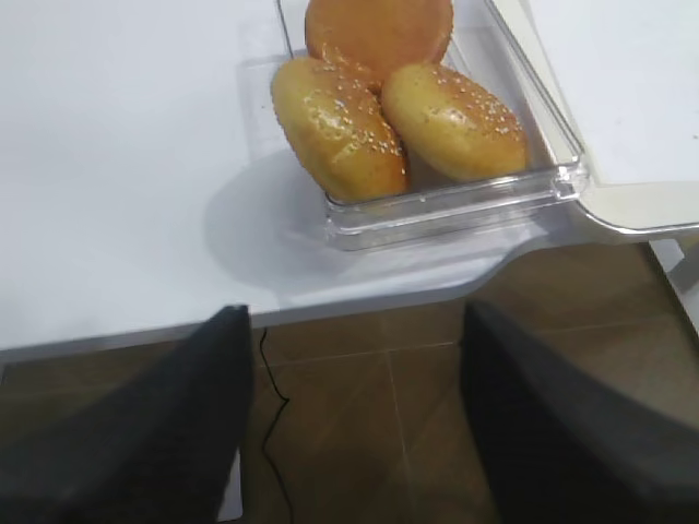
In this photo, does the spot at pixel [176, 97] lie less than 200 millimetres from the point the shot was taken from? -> nope
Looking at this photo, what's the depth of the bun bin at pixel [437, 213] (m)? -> 0.270 metres
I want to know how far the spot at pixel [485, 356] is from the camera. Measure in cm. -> 10.3 centimetres
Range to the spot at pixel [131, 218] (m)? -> 0.314 metres
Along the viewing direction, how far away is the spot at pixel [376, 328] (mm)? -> 1134 millimetres
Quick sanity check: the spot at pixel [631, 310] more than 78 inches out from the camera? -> nope
